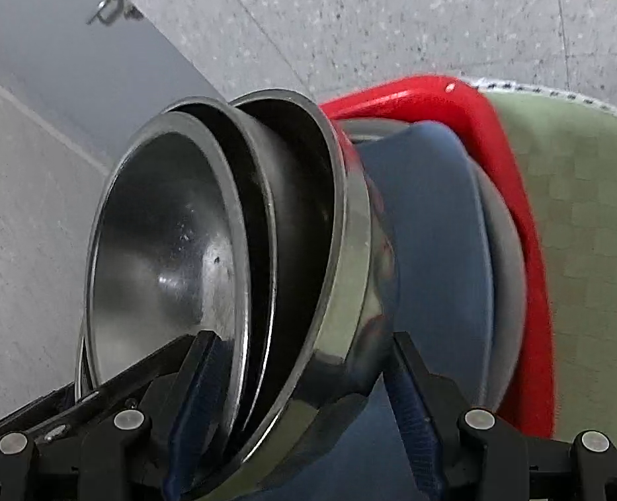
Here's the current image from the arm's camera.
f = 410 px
The depth at the spot at (614, 133) is 198mm.
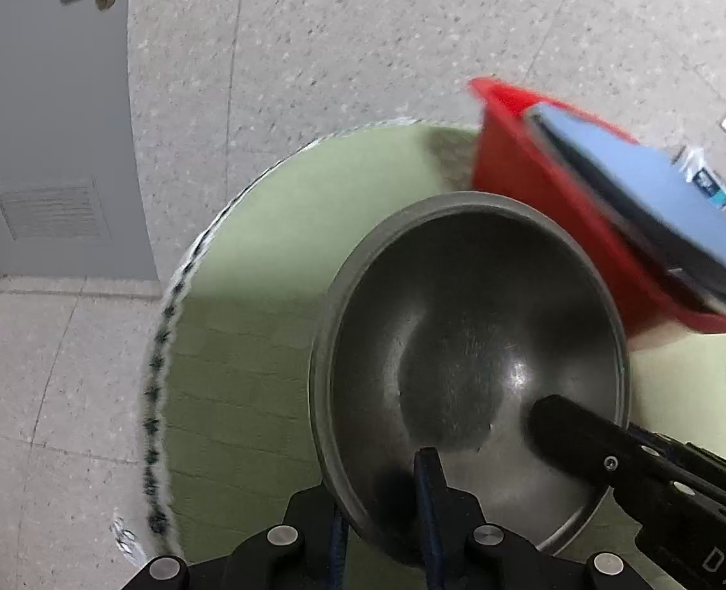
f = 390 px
The depth at the spot at (412, 353) is 133mm.
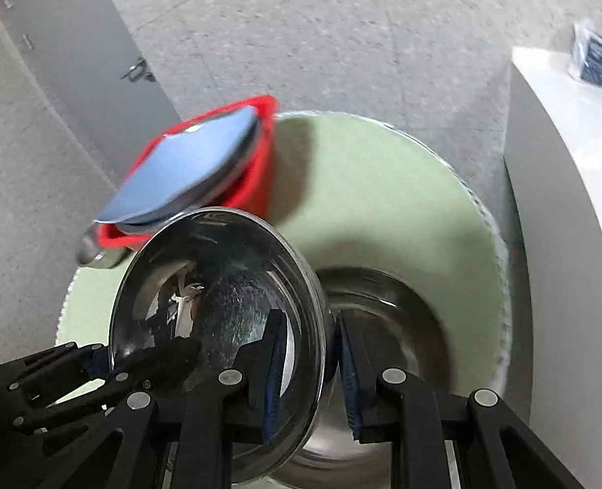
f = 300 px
The depth at the spot at (523, 232) is 647mm.
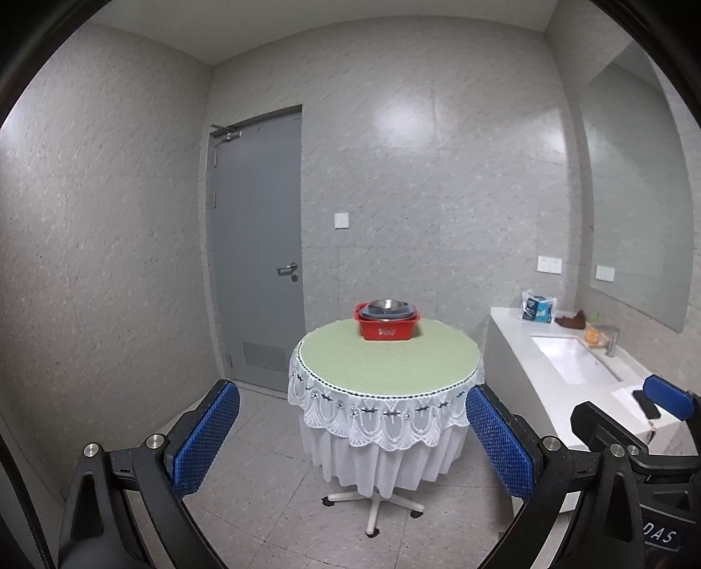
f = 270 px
The depth at the spot at (423, 308) is 1576mm.
